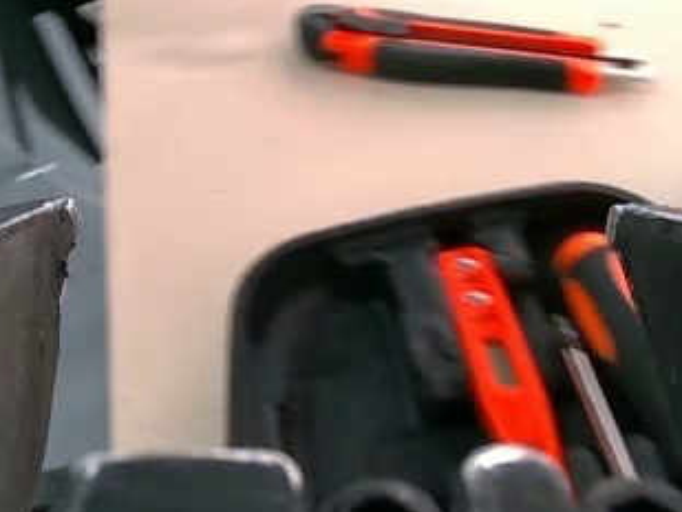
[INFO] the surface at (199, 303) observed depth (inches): 12
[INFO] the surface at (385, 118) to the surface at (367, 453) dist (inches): 6
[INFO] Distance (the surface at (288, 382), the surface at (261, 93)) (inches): 7
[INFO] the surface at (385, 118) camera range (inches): 14
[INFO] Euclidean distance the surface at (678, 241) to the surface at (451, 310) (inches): 7
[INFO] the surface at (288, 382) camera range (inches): 10
